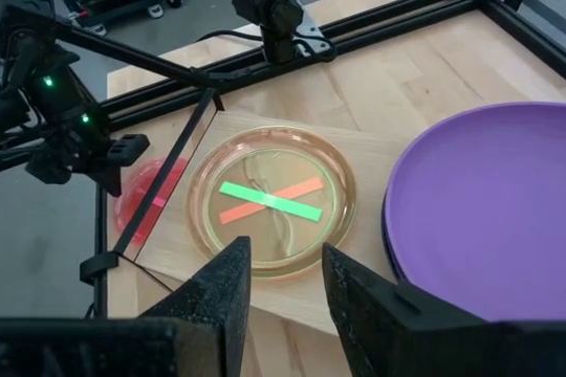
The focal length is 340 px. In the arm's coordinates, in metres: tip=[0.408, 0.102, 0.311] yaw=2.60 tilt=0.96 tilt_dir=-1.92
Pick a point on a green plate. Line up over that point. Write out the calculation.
Green plate: pixel (271, 201)
Spot straight below the gripper: (334, 359)
Offset right in the image ≈ -0.032 m
Offset up in the image ≈ 0.116 m
Image right, in the arm's axes = (cos(yaw), sin(yaw)) = (cos(2.60), sin(2.60)) = (-0.857, 0.516)
Image up, in the arm's axes = (-sin(yaw), cos(yaw)) = (-0.516, -0.857)
Move = offset right · image right + offset up · image up = -0.032 · (-0.857, 0.516) + 0.116 · (-0.516, -0.857) = (-0.032, -0.116) m
Target = tip + move = (0.408, 0.102) + (-0.032, -0.116) = (0.376, -0.014) m
Distance to move = √((-0.032)² + (-0.116)²) = 0.120 m
Lined up to begin with (within 0.02 m)? 0.120 ≥ 0.02, so no
